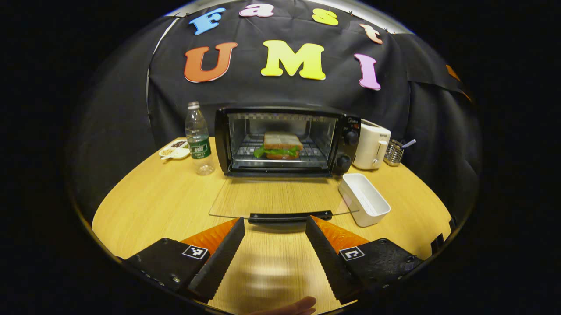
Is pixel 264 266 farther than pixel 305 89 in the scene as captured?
No

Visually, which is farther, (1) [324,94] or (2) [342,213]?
(1) [324,94]

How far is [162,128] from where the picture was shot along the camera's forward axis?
604mm

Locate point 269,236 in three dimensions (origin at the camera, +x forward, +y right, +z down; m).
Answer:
(0.199, -0.014, 0.141)

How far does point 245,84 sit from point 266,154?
475 millimetres

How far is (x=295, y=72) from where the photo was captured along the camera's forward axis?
55.6cm

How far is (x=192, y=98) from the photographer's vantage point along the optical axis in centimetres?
55.8

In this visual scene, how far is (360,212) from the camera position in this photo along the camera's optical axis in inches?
8.49

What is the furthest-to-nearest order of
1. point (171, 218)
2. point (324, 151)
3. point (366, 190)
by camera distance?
point (324, 151), point (366, 190), point (171, 218)

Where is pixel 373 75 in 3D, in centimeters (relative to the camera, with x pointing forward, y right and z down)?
(51.3, 54.7, -56.0)

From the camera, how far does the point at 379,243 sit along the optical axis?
0.204 ft

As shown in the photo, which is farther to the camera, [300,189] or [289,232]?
[300,189]

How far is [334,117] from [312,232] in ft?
0.812

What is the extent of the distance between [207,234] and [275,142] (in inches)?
11.07

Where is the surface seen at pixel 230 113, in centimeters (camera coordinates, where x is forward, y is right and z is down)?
(25.1, -9.5, -10.6)

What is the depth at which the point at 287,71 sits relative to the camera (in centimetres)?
55.0

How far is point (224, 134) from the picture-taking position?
27.4cm

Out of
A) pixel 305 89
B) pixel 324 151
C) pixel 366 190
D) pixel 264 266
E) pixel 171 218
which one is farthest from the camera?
pixel 305 89

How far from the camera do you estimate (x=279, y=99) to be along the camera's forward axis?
61.3 centimetres

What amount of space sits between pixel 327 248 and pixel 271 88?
0.695 m

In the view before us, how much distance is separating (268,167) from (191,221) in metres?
0.218

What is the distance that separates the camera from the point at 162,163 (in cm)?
35.8

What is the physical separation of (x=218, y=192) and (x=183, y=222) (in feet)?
0.378
